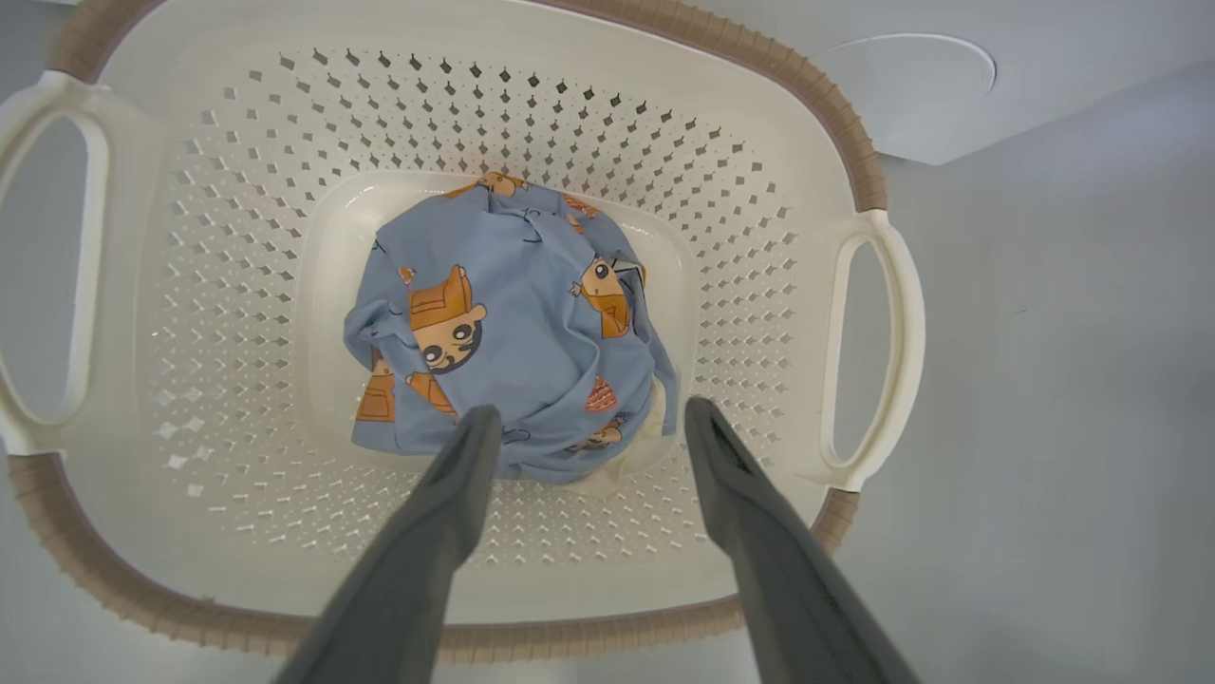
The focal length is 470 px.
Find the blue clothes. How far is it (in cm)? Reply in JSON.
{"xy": [523, 322], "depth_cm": 23.8}
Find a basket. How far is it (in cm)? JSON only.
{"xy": [778, 86], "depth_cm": 18.0}
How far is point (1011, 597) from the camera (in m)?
0.394
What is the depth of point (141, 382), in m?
0.171
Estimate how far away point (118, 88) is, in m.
0.145
